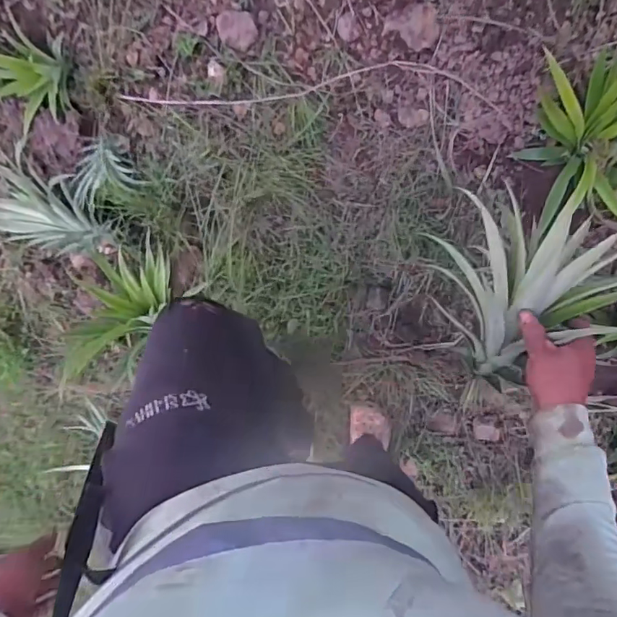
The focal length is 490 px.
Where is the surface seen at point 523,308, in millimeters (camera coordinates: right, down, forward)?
(256, 0, 550)

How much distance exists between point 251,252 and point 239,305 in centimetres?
13.0

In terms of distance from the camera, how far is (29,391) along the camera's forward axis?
61.31 inches

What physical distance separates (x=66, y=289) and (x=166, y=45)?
705mm

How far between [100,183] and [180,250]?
22.7 centimetres

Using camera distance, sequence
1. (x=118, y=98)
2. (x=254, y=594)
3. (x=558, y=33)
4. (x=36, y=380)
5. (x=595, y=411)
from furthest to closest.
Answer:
(x=36, y=380) → (x=118, y=98) → (x=595, y=411) → (x=558, y=33) → (x=254, y=594)

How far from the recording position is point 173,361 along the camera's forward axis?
0.709 metres

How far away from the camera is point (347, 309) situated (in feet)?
3.906

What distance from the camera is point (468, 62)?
3.036 ft

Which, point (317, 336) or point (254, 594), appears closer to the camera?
point (254, 594)

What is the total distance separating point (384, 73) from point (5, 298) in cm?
120.0

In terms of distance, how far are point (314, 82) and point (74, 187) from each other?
61.3cm

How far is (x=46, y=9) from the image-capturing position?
1163 mm

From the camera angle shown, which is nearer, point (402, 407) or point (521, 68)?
point (521, 68)

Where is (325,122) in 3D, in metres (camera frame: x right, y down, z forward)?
(0.045, -0.415, 1.085)

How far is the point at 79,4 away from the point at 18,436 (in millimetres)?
1240

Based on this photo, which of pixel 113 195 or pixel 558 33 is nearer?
pixel 558 33

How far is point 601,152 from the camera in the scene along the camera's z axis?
0.829m

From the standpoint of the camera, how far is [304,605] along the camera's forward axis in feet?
0.816

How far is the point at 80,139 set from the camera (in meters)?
1.195

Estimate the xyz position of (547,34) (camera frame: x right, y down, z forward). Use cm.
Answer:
(45.3, -51.8, 86.2)

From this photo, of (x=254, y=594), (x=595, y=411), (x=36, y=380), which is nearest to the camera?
(x=254, y=594)

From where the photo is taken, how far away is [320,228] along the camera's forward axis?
115.2cm
